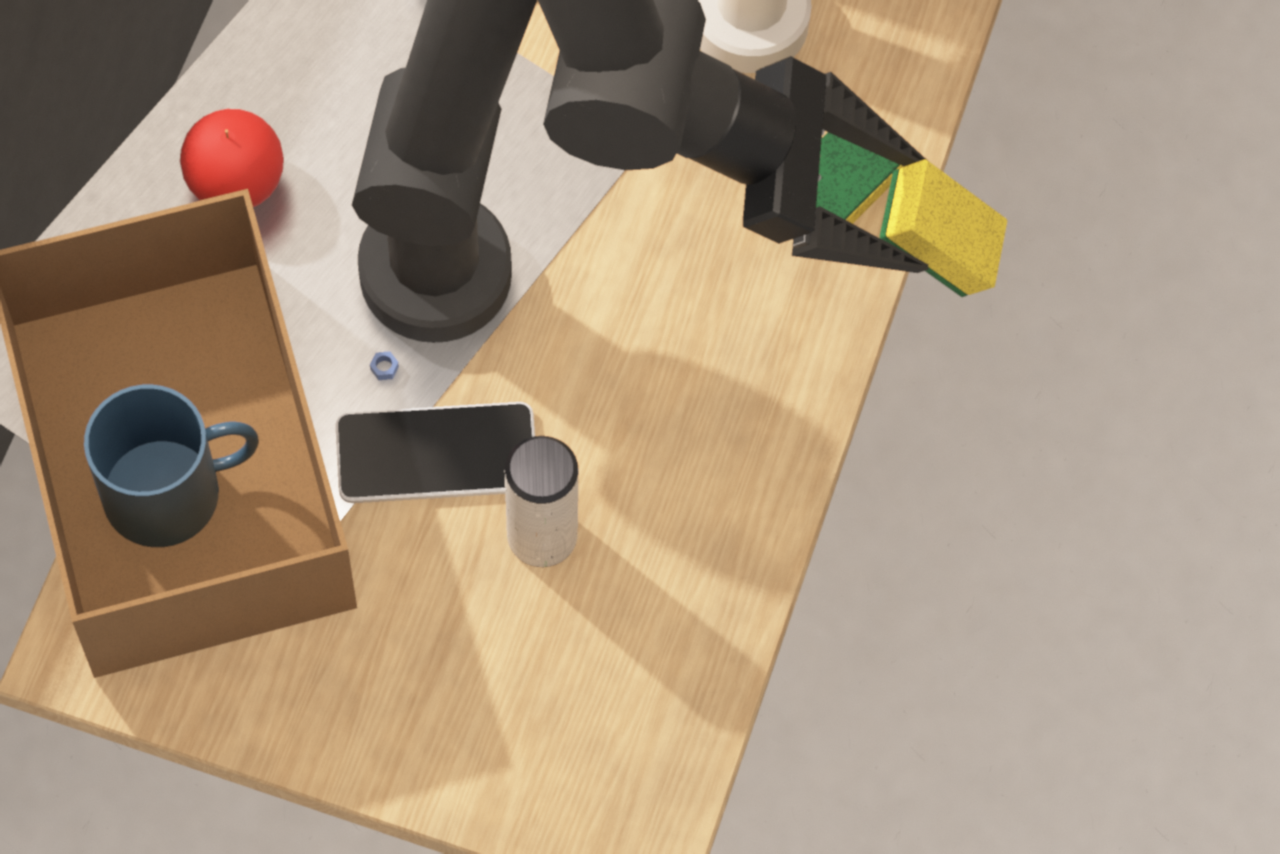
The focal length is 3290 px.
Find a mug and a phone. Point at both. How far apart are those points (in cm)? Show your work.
Mug: pixel (158, 464), depth ~ 248.3 cm
Phone: pixel (428, 451), depth ~ 249.2 cm
Offset across the image ~ 20.4 cm
Depth offset = 249.2 - 248.3 = 0.9 cm
Total distance = sqrt(offset across the image**2 + depth offset**2) = sqrt(20.4**2 + 0.9**2) = 20.4 cm
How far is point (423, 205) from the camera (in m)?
2.34
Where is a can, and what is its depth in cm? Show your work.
Location: (542, 500)
Edge pixels: (506, 501), (577, 501)
Size in pixels = 577 - 506 = 71 px
Actual size ~ 5.1 cm
Depth = focal length * actual size / size in pixels = 3290 * 5.1 / 71 = 236.3 cm
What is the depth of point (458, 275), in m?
2.50
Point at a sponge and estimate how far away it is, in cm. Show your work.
Location: (944, 228)
Edge pixels: (889, 188), (998, 268)
Size in pixels = sqrt((998 - 889)**2 + (268 - 188)**2) = 135 px
Actual size ~ 9.8 cm
Depth = focal length * actual size / size in pixels = 3290 * 9.8 / 135 = 238.8 cm
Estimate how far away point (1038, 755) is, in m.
3.33
